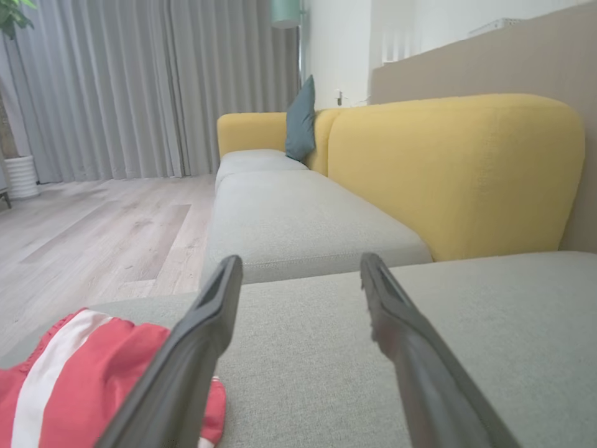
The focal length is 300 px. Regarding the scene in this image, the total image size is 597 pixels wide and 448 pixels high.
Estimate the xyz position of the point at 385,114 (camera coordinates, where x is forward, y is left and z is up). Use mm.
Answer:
(1098, -310, 391)

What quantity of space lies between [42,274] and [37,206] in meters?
1.497

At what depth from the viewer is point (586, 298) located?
422 mm

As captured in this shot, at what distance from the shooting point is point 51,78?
3.056 metres

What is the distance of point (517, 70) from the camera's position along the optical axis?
34.74 inches

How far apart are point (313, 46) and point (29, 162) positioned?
2763 millimetres

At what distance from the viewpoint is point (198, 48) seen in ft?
10.711

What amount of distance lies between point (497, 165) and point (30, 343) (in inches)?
34.72

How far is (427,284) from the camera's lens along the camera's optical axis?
47.3 centimetres

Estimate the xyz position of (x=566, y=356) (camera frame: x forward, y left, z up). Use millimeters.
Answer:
(313, -293, -144)

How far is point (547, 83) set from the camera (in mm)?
796

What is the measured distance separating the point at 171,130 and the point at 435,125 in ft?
10.587

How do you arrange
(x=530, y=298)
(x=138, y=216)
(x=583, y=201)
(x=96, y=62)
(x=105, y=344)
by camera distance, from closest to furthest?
(x=105, y=344)
(x=530, y=298)
(x=583, y=201)
(x=138, y=216)
(x=96, y=62)

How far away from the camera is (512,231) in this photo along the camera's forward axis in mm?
692

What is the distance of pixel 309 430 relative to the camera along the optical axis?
0.248m

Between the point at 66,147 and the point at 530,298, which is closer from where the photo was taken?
the point at 530,298

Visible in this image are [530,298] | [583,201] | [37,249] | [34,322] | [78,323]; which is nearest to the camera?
[78,323]

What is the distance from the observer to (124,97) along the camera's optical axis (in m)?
3.238

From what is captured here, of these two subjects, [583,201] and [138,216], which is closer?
[583,201]

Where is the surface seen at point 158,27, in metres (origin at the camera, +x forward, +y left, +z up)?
(3.113, 1.417, 2.002)

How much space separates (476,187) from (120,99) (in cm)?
364.7

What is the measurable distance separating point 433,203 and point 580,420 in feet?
1.954
